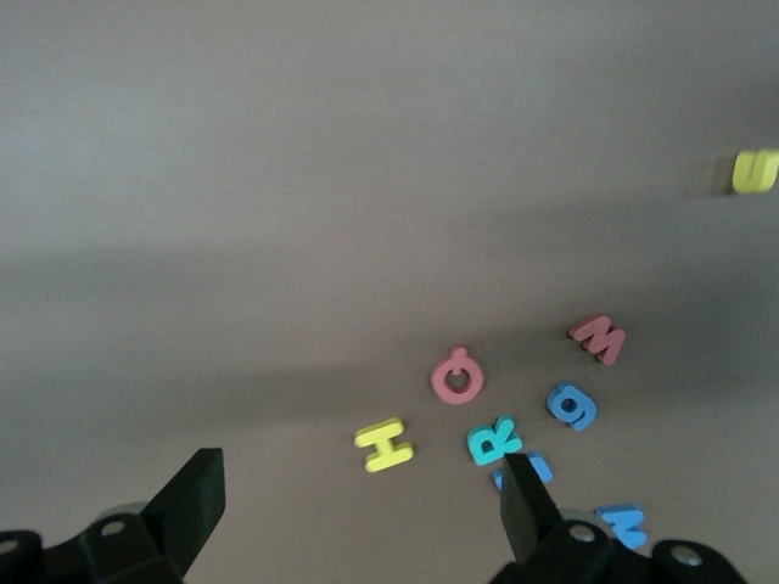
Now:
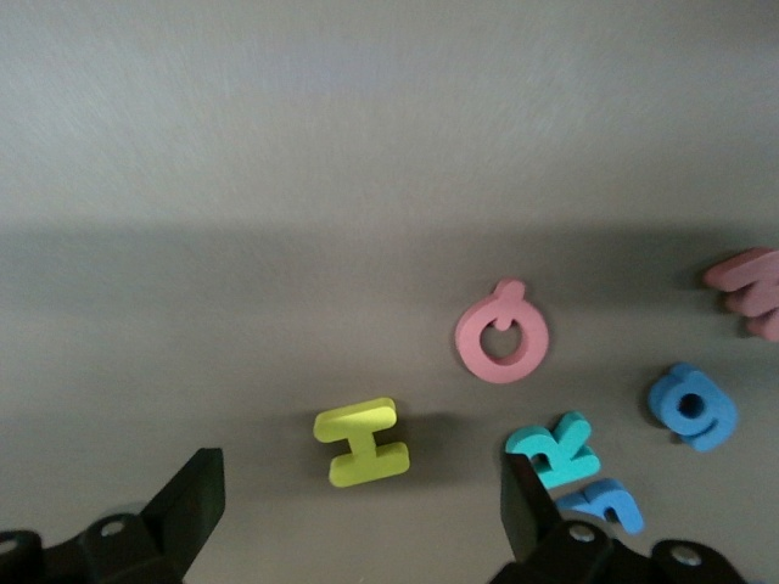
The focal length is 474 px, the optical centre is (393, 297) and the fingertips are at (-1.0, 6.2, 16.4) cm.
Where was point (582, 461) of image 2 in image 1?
[511, 443]
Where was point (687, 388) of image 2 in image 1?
[565, 395]
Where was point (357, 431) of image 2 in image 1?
[380, 438]
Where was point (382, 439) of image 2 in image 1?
[395, 442]
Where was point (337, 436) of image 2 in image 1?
[369, 442]
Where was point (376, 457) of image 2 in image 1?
[393, 452]
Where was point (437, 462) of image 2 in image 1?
[428, 452]
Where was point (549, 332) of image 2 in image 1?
[483, 373]
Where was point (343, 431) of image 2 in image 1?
[372, 439]
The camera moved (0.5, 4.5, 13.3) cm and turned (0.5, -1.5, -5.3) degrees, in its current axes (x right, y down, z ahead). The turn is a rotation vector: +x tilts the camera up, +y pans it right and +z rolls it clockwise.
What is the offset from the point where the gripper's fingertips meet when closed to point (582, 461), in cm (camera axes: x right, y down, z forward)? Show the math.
Match in image 1: (511, 443)
Lens distortion: small
With the camera's turn undone = (511, 443) rotated by (-0.5, 1.5, 5.3) degrees = (510, 459)
Parallax in x = 510 - 582 = -72 px
Pixels from centre = 510 - 393 = 117 px
Depth = (focal length * move right - pixels from centre * move ahead) / parallax = (474 * 0.5 - 117 * 13.3) / (-72) = (237 - 1556.1) / (-72) = -1319.1 / (-72) = 18.3 cm
Right of the camera = (x - centre x) * depth / focal length = (582 - 393) * 18.3 / 474 = 7.3 cm
Down from the camera = (y - centre y) * depth / focal length = (461 - 297) * 18.3 / 474 = 6.3 cm
From the fingertips = (right, down, depth) - fingertips = (7.3, 6.3, 18.3) - (-1.0, 6.2, 16.4) = (8.3, 0.1, 1.9) cm
Between the fingers? no
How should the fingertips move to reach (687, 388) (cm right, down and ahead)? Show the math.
Match in image 1: (565, 395)
Lens distortion: small
With the camera's turn undone = (565, 395) rotated by (-0.5, 1.5, 5.3) degrees = (569, 417)
Parallax in x = 569 - 687 = -118 px
Pixels from centre = 569 - 393 = 176 px
Depth = (focal length * move right - pixels from centre * move ahead) / parallax = (474 * 0.5 - 176 * 13.3) / (-118) = (237 - 2340.8) / (-118) = -2103.8 / (-118) = 17.8 cm
Right of the camera ≈ 11.2 cm
Down from the camera ≈ 3.5 cm
From the fingertips = (right, down, depth) - fingertips = (11.2, 3.5, 17.8) - (-1.0, 6.2, 16.4) = (12.2, -2.7, 1.4) cm
Between the fingers? no
